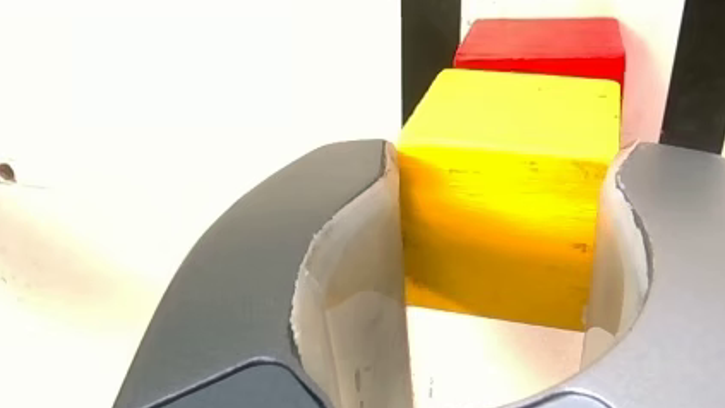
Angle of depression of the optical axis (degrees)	58 degrees
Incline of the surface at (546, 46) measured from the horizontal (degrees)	89 degrees
